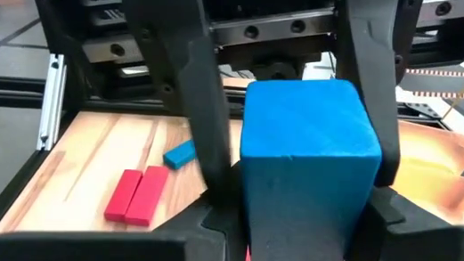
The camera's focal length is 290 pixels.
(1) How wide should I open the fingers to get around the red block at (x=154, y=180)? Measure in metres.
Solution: My estimate is 0.031 m.
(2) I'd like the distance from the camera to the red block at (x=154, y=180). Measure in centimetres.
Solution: 39.3 cm.
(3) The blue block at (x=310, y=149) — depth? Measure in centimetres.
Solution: Its depth is about 6.0 cm.
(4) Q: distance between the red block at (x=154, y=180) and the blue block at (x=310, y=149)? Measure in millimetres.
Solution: The distance is about 372 mm.
